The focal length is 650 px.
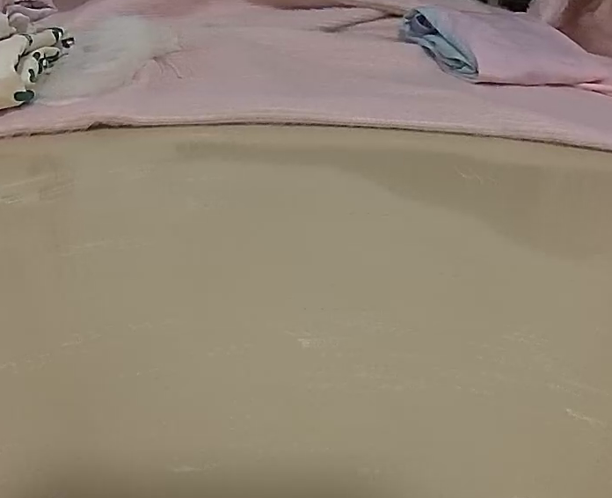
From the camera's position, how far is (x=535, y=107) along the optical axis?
17.22 inches

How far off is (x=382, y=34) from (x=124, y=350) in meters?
0.471

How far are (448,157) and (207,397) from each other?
235 millimetres

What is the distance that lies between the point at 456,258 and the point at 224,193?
12.1 cm

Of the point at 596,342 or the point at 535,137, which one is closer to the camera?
the point at 596,342

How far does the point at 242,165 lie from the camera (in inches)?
14.12

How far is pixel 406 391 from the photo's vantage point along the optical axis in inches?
7.77

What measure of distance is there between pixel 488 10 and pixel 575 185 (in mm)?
349

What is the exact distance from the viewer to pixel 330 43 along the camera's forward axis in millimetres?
536

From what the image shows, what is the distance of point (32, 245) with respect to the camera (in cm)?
28.1

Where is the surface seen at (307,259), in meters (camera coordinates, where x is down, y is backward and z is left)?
(0.004, -0.268, -0.001)

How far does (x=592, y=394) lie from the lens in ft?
0.648

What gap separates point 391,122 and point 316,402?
26.0 cm

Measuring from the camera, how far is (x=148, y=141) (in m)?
0.396

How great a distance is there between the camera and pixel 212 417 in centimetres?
18.6

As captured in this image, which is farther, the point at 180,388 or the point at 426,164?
the point at 426,164

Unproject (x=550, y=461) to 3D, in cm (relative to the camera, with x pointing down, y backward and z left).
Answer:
(5.9, -17.2, -7.1)

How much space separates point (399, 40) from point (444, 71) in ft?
0.277

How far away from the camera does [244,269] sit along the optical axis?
261mm

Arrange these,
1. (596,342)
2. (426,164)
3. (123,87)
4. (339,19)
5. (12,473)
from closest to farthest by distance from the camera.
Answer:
(12,473) → (596,342) → (426,164) → (123,87) → (339,19)

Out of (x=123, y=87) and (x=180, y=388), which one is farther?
(x=123, y=87)

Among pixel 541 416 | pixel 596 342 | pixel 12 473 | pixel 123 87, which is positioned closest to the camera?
pixel 12 473

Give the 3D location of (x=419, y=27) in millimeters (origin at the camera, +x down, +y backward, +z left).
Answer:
(-202, -564, -101)
